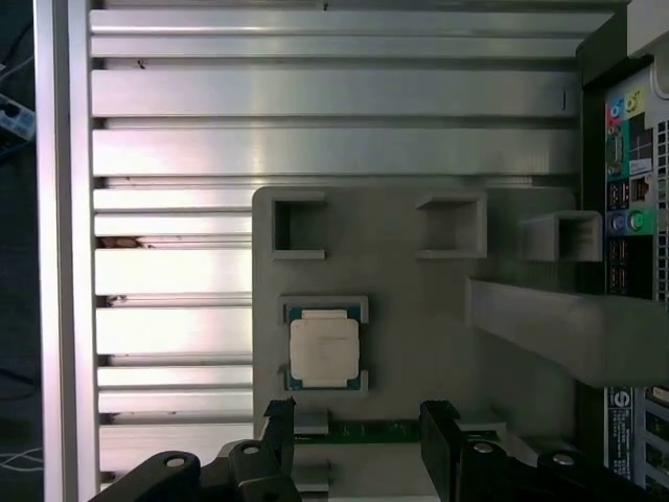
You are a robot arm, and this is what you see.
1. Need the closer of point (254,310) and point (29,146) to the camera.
point (254,310)
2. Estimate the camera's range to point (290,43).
27.5 cm
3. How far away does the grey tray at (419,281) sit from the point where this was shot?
27.4 cm
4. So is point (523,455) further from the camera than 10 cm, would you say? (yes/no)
yes
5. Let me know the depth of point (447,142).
27.9 cm
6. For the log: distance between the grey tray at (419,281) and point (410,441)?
10.0 cm
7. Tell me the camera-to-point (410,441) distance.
25.2 cm
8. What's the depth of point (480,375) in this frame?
27.6 cm
